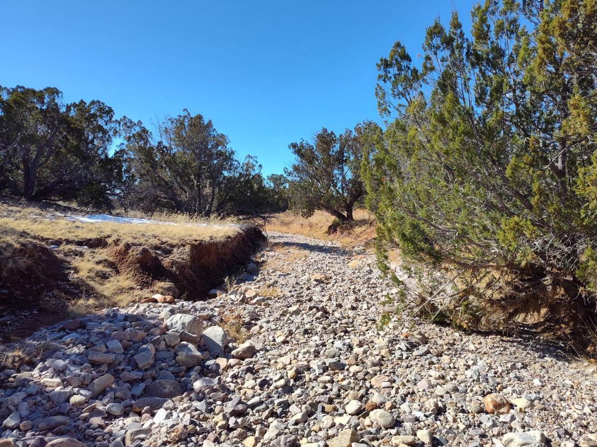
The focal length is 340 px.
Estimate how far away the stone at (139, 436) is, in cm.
309.8
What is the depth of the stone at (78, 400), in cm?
345.3
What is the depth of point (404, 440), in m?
2.90
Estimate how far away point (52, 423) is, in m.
3.10
